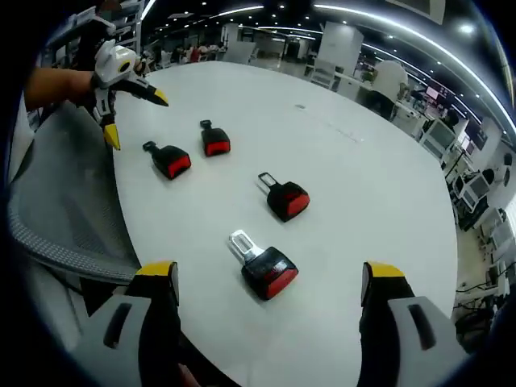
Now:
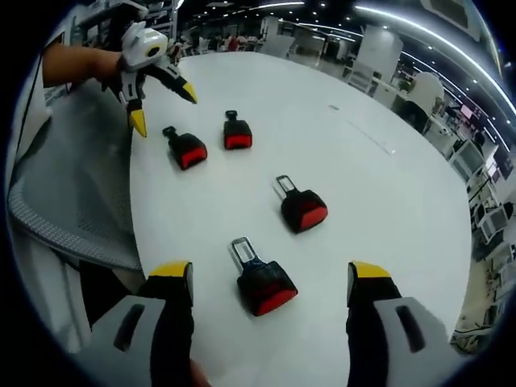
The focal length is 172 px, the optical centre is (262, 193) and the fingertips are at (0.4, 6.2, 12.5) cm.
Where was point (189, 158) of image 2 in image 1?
[174, 168]
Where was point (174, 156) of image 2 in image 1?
[159, 168]
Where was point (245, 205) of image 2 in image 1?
[233, 203]
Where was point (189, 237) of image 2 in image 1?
[185, 238]
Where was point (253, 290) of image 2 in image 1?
[257, 277]
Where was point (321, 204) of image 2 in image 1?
[302, 192]
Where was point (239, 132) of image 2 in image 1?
[217, 139]
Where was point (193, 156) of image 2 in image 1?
[178, 165]
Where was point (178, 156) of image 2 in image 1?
[164, 168]
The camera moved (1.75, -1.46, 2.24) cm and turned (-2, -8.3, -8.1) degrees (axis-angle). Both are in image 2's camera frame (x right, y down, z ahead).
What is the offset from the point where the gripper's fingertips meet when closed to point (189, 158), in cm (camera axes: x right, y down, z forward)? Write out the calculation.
Same point in image 1: (174, 168)
Lens distortion: too large to triangulate
Depth by eye ≈ 25.8 cm
Right of the camera ≈ -12.0 cm
Down from the camera ≈ -5.8 cm
From the fingertips = (right, down, depth) − fingertips = (-12.0, -5.8, 25.8) − (0.4, 6.2, 12.5) = (-12.4, -12.0, 13.3) cm
Would closing now pinch that exact spot? no
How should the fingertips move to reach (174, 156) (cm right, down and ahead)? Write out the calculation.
Same point in image 1: (159, 168)
Lens distortion: too large to triangulate
Depth by eye ≈ 26.6 cm
Right of the camera ≈ -15.3 cm
Down from the camera ≈ -6.4 cm
From the fingertips = (right, down, depth) − fingertips = (-15.3, -6.4, 26.6) − (0.4, 6.2, 12.5) = (-15.7, -12.6, 14.1) cm
Would closing now pinch that exact spot? no
